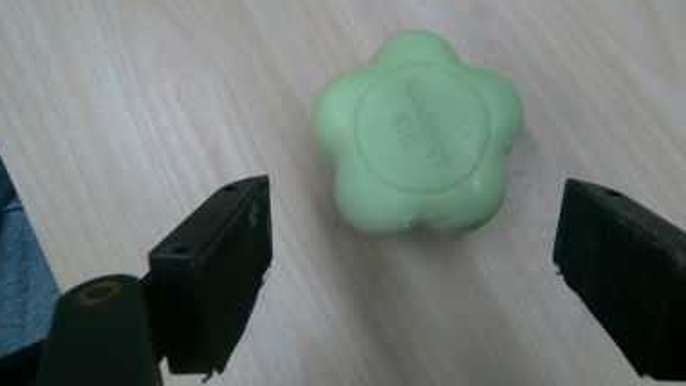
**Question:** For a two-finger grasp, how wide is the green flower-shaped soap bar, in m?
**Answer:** 0.06 m, roughly.

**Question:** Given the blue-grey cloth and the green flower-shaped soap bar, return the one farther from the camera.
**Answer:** The blue-grey cloth, I'd say.

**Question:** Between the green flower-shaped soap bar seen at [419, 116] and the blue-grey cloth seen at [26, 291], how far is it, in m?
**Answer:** About 0.24 m, straight-line.

